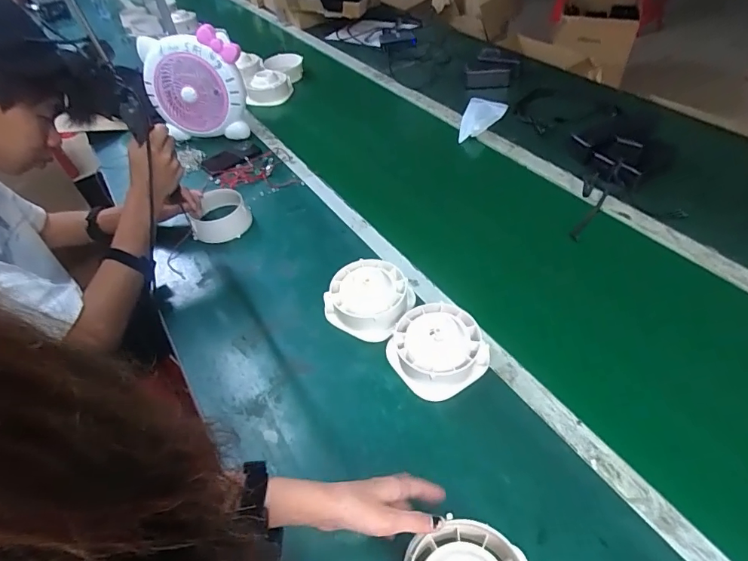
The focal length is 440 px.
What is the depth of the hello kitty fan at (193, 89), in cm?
115.1
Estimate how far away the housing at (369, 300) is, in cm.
75.4
